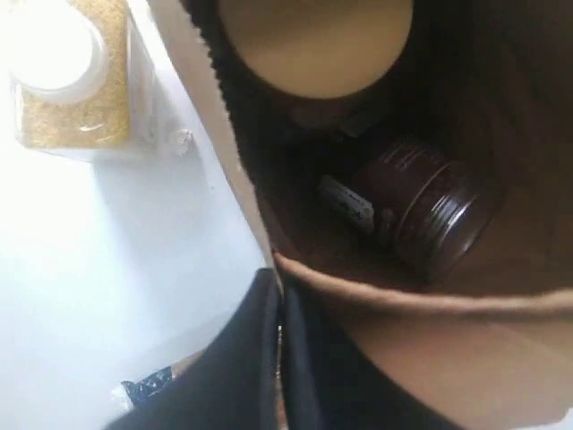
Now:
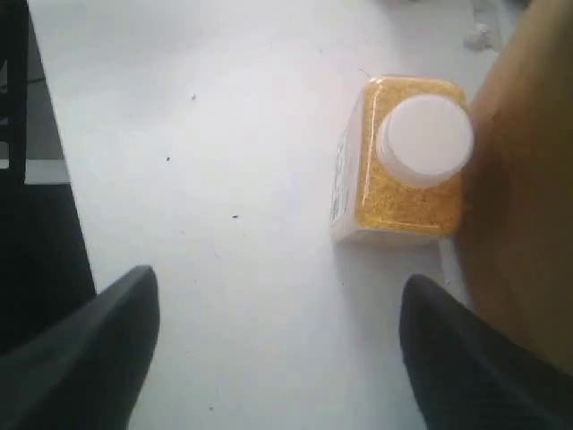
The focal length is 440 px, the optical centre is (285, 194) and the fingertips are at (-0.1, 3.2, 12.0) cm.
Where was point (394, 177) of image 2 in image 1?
[42, 98]
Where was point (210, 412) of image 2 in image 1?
out of view
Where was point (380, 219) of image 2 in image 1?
[47, 139]
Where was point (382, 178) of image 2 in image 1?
[33, 101]
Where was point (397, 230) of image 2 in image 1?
[65, 148]
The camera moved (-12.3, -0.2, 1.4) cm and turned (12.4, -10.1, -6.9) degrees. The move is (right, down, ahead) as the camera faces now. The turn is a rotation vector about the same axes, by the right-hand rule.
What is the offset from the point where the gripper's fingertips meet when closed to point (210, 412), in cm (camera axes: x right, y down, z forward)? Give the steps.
Same point in image 1: out of view, so can't triangulate
Estimated depth ≈ 31.7 cm
Right of the camera ≈ -5.3 cm
Down from the camera ≈ 15.5 cm
Offset = (right, down, depth) - fingertips = (-5.3, 15.5, 31.7) - (-0.1, 3.2, 12.0) = (-5.2, 12.3, 19.7) cm
Between the fingers? no
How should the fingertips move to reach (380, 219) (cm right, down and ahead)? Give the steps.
Same point in image 1: (47, 139)
Lens distortion: small
Without the rotation = (47, 139) rotated by (-12.4, 10.1, 6.9) degrees = (143, 214)
Shift in x = 143 - 380 = -237 px
Pixels from centre = 143 - 285 = -142 px
Depth = (focal length * move right - pixels from centre * move ahead) / shift = (440 * (-12.3) - (-142) * 1.4) / (-237) = (-5412 - (-198.8)) / (-237) = -5213.2 / (-237) = 22.0 cm
Right of the camera = (x - centre x) * depth / focal length = (380 - 285) * 22.0 / 440 = 4.8 cm
Down from the camera = (y - centre y) * depth / focal length = (219 - 194) * 22.0 / 440 = 1.2 cm
Offset = (right, down, depth) - fingertips = (4.8, 1.2, 22.0) - (-0.1, 3.2, 12.0) = (4.9, -2.0, 10.0) cm
Between the fingers? no
